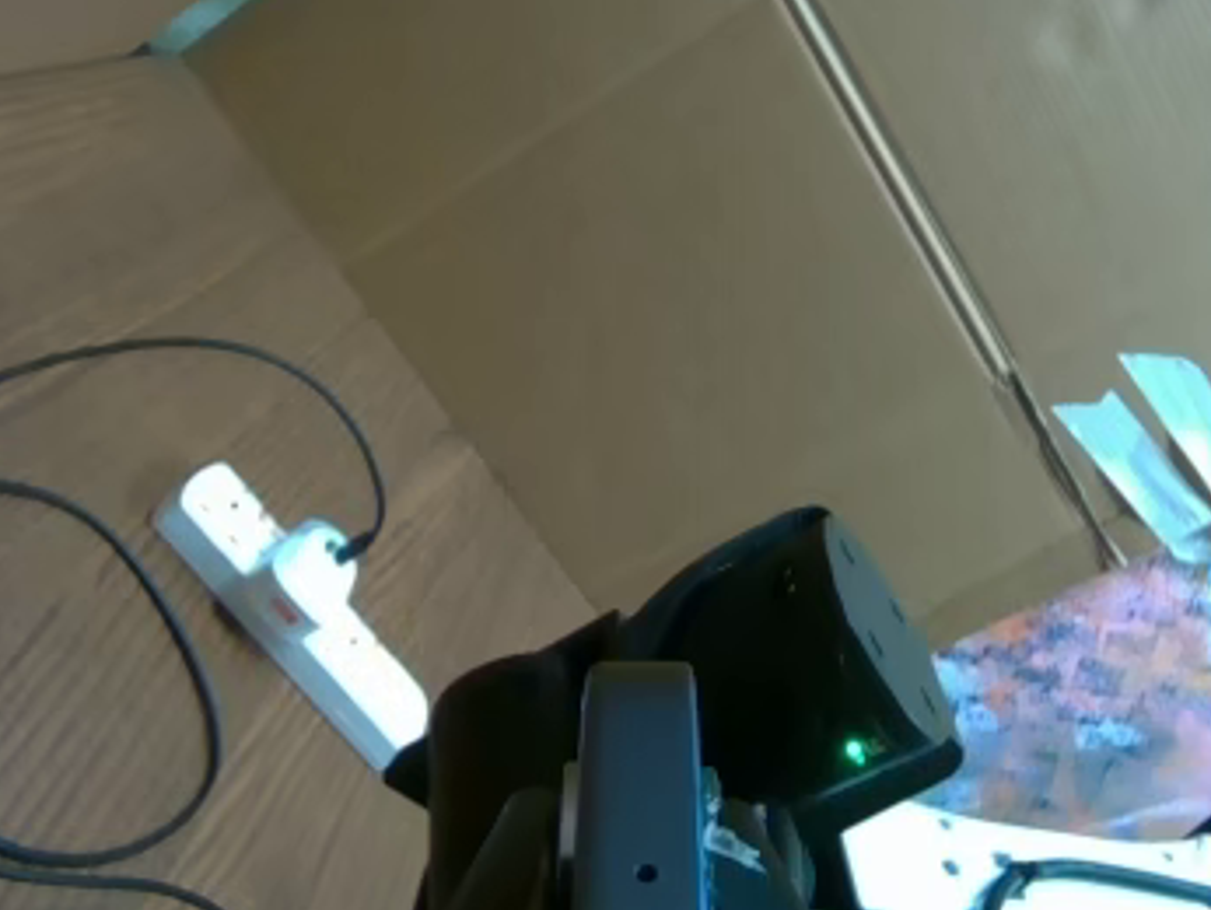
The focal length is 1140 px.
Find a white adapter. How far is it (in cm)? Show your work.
Location: (278, 579)
Endpoints: (264, 646), (351, 565)
Size in the image = √((351 - 264)² + (646 - 565)²) = 119 px
Real size ≈ 6.6 cm
Distance from the camera = focal length × real size / size in the image = 1140 × 6.6 / 119 = 63.2 cm
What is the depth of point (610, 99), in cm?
90.5
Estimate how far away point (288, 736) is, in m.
0.629
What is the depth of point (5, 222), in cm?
63.7
